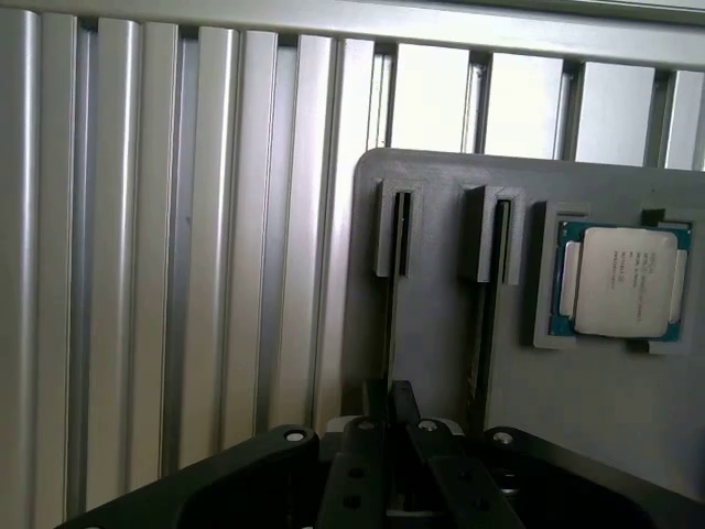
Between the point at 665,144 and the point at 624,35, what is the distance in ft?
0.16

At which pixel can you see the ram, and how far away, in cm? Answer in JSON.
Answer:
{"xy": [388, 332], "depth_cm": 17.0}

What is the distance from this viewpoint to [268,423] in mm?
187

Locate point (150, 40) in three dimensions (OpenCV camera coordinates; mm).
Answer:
(-82, -93, 174)

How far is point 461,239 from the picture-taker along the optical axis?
17.6cm

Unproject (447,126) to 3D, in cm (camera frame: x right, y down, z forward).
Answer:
(4.0, -6.0, 18.1)

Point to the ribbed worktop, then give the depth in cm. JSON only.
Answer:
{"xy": [166, 277], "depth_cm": 18.0}

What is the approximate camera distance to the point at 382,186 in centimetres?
15.9

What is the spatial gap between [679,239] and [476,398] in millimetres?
100

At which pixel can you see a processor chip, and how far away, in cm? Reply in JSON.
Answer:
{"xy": [622, 279], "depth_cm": 16.5}

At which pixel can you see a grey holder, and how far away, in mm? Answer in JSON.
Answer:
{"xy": [584, 409], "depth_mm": 182}

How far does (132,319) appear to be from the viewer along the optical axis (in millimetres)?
182

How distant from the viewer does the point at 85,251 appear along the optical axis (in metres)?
0.18

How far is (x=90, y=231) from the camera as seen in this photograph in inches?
7.09

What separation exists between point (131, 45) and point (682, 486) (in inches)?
11.70

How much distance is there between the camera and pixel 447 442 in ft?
0.34

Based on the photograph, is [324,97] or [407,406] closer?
[407,406]

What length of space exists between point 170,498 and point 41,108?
0.566 ft

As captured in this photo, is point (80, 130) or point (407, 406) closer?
point (407, 406)

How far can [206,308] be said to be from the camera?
7.17 inches

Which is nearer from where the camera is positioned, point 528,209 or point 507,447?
point 507,447
